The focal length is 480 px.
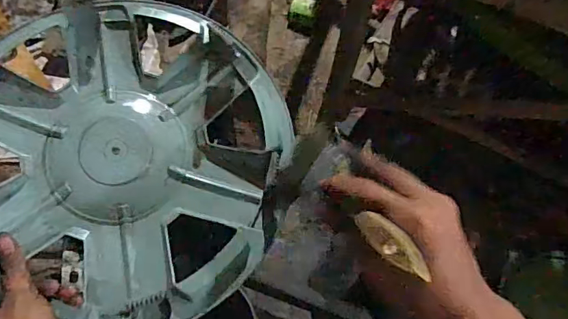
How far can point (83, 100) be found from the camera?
48.9cm

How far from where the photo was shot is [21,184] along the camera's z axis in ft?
1.474

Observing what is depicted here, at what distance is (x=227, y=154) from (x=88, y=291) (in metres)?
0.187

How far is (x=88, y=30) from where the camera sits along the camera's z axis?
50.5cm

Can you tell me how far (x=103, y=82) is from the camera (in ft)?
1.637

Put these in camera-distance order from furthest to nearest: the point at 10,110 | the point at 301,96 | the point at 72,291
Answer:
the point at 301,96 > the point at 10,110 > the point at 72,291

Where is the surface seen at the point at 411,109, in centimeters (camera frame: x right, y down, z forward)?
(24.1, -9.7, 95.0)

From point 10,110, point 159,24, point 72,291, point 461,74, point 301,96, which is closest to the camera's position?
point 72,291

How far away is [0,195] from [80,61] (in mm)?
163

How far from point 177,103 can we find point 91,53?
0.112 metres

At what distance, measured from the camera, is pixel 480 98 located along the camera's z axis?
868mm

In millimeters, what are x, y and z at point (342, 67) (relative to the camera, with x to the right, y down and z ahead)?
(117, -188, 982)

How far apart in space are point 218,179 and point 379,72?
56.7 centimetres

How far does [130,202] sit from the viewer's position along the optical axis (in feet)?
1.535

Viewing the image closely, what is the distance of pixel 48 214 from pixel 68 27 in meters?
0.205

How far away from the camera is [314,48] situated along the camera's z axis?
3.897ft

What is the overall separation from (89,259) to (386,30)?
70.9 cm

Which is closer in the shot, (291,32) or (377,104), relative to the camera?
(377,104)

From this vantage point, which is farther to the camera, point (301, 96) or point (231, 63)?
point (301, 96)

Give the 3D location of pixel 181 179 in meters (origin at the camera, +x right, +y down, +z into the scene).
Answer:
(-0.106, 0.020, 0.484)

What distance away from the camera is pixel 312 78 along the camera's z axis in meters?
1.127

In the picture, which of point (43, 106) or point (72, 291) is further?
point (43, 106)

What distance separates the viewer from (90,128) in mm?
480
